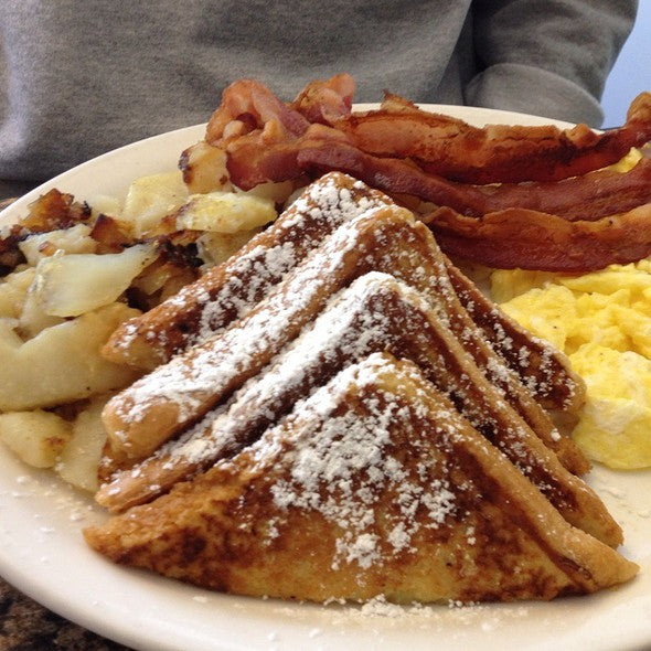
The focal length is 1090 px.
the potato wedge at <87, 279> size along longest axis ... 3.8 cm
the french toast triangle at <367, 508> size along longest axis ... 13.9 cm
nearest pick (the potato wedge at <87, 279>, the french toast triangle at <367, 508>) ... The french toast triangle
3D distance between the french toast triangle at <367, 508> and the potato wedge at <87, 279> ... 11.6 cm
